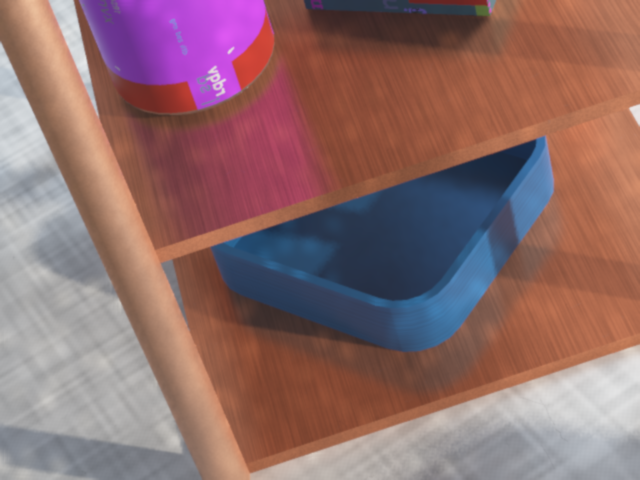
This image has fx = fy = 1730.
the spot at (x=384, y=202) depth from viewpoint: 35.0 inches
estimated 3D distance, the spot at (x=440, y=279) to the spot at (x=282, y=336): 3.2 inches
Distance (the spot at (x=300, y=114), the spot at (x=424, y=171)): 2.6 inches
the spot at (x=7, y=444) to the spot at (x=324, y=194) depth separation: 6.0 inches
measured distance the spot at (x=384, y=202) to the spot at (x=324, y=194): 7.8 inches
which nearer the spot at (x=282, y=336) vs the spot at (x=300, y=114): the spot at (x=300, y=114)
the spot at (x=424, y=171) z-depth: 27.5 inches
